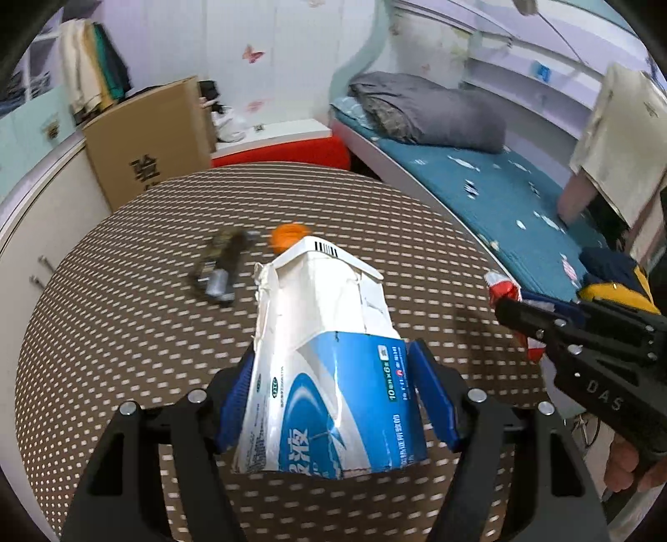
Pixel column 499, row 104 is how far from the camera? Pixel column 499, row 104 sits 1.293 m from the camera.
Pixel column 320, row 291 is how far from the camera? Pixel column 320, row 291 sits 0.107 m from the camera.
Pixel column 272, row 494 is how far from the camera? Pixel column 272, row 494 sits 0.101 m from the camera.
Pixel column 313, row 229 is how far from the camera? Pixel column 313, row 229 sits 0.233 m from the camera.
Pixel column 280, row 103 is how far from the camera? Pixel column 280, row 103 sits 1.278 m from the camera.
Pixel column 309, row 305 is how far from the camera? Pixel column 309, row 305 sits 0.104 m from the camera.
